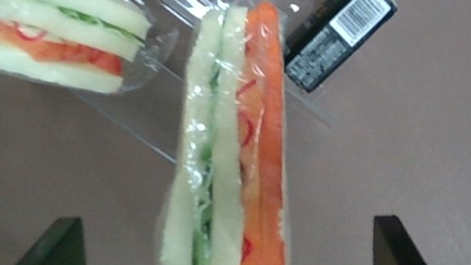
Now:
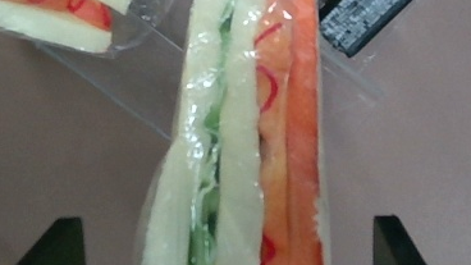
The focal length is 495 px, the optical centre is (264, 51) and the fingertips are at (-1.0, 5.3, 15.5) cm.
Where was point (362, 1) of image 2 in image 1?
[319, 50]
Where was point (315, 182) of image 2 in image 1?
[280, 198]
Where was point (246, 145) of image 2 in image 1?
[231, 173]
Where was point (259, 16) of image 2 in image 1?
[239, 74]
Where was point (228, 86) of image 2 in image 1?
[217, 129]
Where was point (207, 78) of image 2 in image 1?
[202, 123]
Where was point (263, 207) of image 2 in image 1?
[243, 218]
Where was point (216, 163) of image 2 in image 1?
[210, 186]
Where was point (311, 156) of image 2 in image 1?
[277, 180]
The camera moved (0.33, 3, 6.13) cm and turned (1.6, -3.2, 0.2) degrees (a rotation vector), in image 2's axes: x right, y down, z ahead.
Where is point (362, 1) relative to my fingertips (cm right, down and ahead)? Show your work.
In image 1: (319, 50)
Lens distortion: small
With the camera's turn undone = (319, 50) rotated by (-1.6, 3.2, -0.2) degrees = (347, 64)
Shift in y = 64 - 1 = 63 px
Pixels from centre = 64 - 51 = 13 px
Depth = (focal length * move down - pixels from centre * move ahead) / shift = (495 * 3 - 13 * 6.13) / 63 = (1485 - 79.69) / 63 = 1405.31 / 63 = 22.3 cm
Right of the camera = (x - centre x) * depth / focal length = (362 - 264) * 22.3 / 495 = 4.4 cm
Down from the camera = (y - centre y) * depth / focal length = (1 - 51) * 22.3 / 495 = -2.3 cm
Offset = (right, down, depth) - fingertips = (4.4, -2.3, 22.3) - (-1.0, 5.3, 15.5) = (5.4, -7.6, 6.8) cm
Between the fingers? no
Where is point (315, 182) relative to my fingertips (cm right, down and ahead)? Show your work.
In image 1: (280, 198)
Lens distortion: small
With the camera's turn undone = (280, 198) rotated by (-1.6, 3.2, -0.2) degrees = (309, 214)
Shift in y = 214 - 182 = 32 px
Pixels from centre = 214 - 51 = 163 px
Depth = (focal length * move down - pixels from centre * move ahead) / shift = (495 * 3 - 163 * 6.13) / 32 = (1485 - 999.19) / 32 = 485.81 / 32 = 15.2 cm
Right of the camera = (x - centre x) * depth / focal length = (315 - 264) * 15.2 / 495 = 1.6 cm
Down from the camera = (y - centre y) * depth / focal length = (182 - 51) * 15.2 / 495 = 4.0 cm
Offset = (right, down, depth) - fingertips = (1.6, 4.0, 15.2) - (-1.0, 5.3, 15.5) = (2.6, -1.3, -0.3) cm
Between the fingers? maybe
